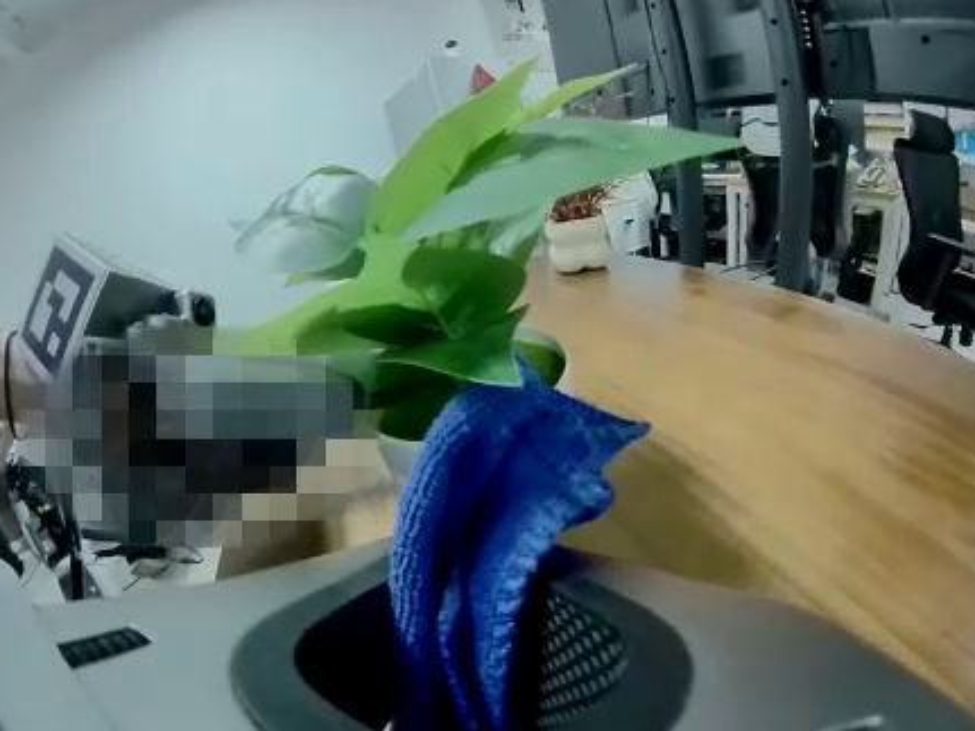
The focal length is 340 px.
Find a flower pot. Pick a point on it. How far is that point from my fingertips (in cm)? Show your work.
Where the fingertips would meet: pixel (456, 535), depth ≈ 10.7 cm
Flower pot: pixel (582, 241), depth ≈ 49.7 cm
Forward = object depth − fingertip depth = 49.7 − 10.7 = 39.0 cm
Right of the fingertips ≈ 16.9 cm
Down from the fingertips ≈ -25.9 cm
Total distance = √(forward² + right² + down²) = √(39.0² + 16.9² + (-25.9)²) = 49.8 cm
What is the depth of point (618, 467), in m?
0.191
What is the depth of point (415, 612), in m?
0.073
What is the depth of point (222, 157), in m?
1.423
